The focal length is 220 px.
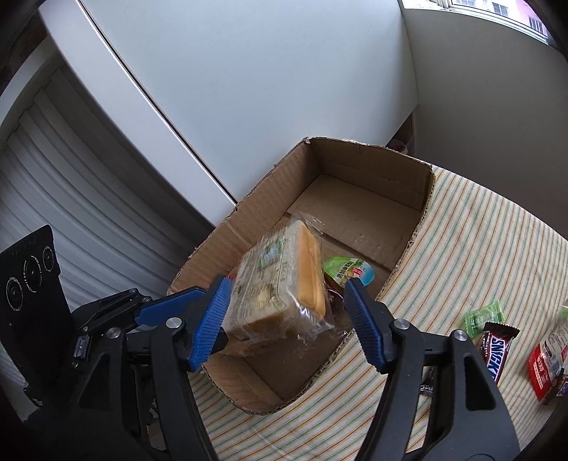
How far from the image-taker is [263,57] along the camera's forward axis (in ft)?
0.66

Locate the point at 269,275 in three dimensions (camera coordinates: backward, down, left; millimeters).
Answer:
(-160, 38, 12)

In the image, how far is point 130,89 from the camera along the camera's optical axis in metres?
0.13

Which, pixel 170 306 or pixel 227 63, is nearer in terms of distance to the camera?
pixel 170 306

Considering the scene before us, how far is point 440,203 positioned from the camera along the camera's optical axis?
20.0cm

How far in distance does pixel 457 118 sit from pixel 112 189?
2.717 feet

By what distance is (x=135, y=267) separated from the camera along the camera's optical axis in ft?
1.10

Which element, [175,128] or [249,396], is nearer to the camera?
[249,396]

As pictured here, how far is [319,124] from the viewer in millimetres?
305

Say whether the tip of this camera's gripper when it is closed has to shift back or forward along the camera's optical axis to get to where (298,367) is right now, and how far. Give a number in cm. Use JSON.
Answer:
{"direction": "forward", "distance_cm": 3.7}

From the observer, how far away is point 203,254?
0.22 metres

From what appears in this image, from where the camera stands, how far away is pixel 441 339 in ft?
0.21

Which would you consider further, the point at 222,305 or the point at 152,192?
the point at 152,192

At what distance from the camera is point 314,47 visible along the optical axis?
0.23 metres

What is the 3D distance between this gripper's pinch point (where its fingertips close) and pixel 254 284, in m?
0.04

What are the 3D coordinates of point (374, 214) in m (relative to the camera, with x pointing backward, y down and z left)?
(-0.228, -0.012, -0.098)

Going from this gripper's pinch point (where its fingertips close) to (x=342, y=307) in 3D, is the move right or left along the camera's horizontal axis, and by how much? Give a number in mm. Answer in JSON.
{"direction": "right", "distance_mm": 51}

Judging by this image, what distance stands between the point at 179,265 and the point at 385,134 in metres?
0.54

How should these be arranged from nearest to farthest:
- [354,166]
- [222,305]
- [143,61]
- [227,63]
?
[222,305] → [143,61] → [227,63] → [354,166]

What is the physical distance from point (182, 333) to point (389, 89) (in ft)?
1.78

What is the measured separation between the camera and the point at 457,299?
14.3cm

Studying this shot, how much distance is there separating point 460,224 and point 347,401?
8.03 inches

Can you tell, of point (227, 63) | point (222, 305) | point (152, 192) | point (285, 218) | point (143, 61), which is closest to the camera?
point (222, 305)

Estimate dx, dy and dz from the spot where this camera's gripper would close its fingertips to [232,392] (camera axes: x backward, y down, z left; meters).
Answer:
(0.000, 0.093, 0.042)

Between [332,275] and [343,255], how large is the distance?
1.26 inches

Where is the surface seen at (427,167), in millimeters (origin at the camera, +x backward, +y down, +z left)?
(-161, -52, -127)

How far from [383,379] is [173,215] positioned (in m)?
0.38
